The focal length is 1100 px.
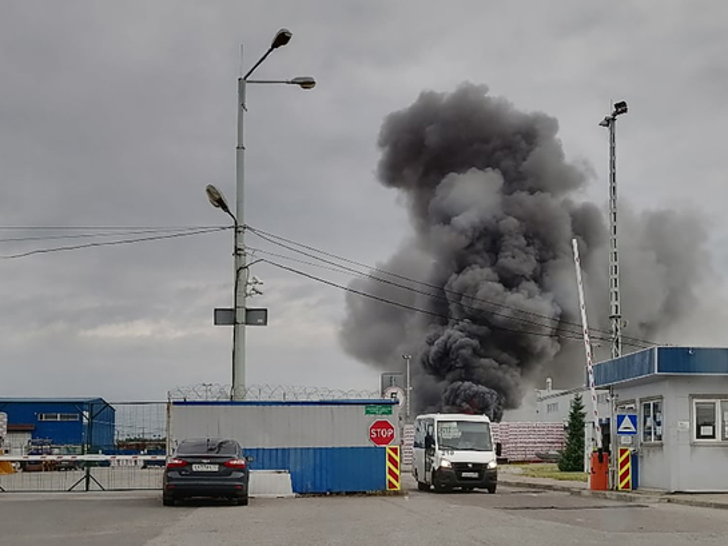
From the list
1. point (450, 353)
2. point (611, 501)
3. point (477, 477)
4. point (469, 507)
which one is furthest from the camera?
point (450, 353)

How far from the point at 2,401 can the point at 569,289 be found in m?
37.3

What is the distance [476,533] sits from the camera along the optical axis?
14.9m

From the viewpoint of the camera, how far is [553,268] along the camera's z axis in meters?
75.4

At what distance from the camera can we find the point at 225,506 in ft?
73.3

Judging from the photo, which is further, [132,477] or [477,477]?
[132,477]

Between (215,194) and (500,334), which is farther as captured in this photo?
(500,334)

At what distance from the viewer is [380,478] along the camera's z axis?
90.8 ft

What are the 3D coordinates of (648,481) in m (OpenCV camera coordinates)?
(7.42, 5.44, 28.48)

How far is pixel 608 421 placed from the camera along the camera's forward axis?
108 ft

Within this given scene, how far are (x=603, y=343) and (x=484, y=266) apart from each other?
35.4 ft

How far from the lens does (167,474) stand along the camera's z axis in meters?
22.0

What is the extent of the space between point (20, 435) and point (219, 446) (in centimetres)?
4413

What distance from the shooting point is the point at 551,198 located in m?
76.3

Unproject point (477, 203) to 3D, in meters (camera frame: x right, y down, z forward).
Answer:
(7.76, -4.75, 74.71)

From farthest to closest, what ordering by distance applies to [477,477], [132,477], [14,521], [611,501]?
1. [132,477]
2. [477,477]
3. [611,501]
4. [14,521]

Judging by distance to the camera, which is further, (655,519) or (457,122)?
(457,122)

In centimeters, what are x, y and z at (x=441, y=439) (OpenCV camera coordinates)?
(225, 484, 3172)

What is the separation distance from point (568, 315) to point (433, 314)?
9531 mm

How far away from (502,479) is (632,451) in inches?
461

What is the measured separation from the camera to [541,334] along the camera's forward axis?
7452 centimetres

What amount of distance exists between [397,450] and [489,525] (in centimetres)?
1124

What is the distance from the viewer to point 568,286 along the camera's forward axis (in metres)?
74.9
